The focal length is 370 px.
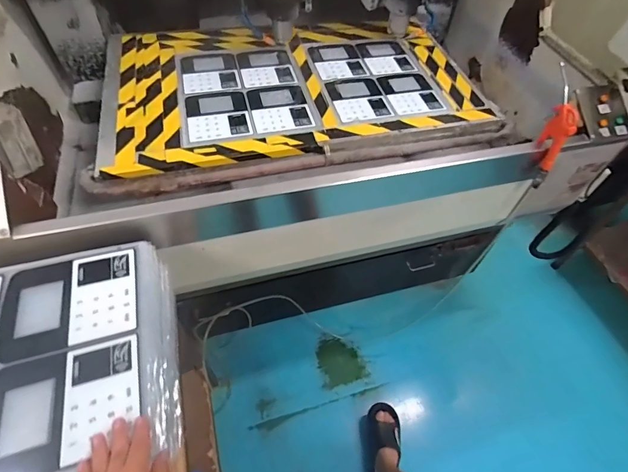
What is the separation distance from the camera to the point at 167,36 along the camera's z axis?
1.11 m

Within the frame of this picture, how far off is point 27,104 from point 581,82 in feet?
4.77

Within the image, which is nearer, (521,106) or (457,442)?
(521,106)

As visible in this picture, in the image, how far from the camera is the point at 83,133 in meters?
1.19

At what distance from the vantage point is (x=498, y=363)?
2.03 m

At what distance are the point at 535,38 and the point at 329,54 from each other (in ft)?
1.96

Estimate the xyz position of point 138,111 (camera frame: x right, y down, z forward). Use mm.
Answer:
(-418, -301, 904)

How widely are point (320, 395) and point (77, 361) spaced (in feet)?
3.18

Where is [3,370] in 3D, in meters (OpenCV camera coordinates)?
(-0.423, 0.183, 0.535)

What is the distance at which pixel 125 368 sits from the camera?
542 millimetres

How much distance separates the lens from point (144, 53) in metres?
1.05

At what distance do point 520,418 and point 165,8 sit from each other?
8.759 feet

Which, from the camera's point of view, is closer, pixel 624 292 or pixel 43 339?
pixel 43 339

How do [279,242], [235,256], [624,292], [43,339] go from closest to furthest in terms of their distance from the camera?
[43,339] < [235,256] < [279,242] < [624,292]

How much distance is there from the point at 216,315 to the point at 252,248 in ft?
1.17

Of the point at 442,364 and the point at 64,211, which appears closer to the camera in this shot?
the point at 64,211

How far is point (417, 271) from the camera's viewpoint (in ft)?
4.29

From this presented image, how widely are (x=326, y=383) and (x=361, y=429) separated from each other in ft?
0.66

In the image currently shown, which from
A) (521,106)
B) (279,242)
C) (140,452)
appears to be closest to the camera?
(140,452)

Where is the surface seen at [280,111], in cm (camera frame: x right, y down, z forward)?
(-8.2, -31.5, 92.5)

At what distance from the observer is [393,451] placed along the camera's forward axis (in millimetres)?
1150

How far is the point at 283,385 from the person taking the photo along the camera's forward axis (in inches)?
53.39

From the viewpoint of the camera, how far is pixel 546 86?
40.40 inches
